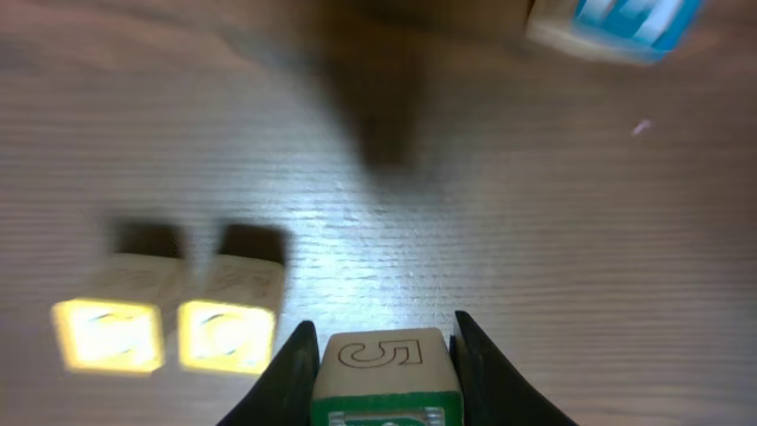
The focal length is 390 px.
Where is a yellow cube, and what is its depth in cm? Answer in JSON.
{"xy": [225, 329], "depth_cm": 13.2}
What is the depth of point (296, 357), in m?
0.075
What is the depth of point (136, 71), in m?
0.126
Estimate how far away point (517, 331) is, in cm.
17.6
